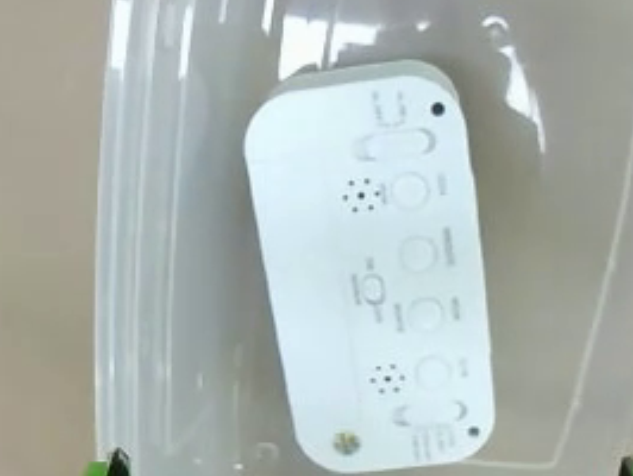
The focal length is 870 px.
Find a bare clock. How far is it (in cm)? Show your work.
Position in the image: (391, 272)
Edge pixels: (344, 70), (405, 467)
Apparent size = √((405 − 344)² + (467 − 70)²) = 402 px
True size ≈ 13.9 cm
Distance from the camera = focal length × true size ÷ apparent size = 870 × 13.9 ÷ 402 = 30.1 cm
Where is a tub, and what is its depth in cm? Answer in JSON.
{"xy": [163, 120], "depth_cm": 23.2}
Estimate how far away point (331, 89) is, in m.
0.269
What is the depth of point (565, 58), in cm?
30.2
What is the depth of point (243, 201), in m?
0.327
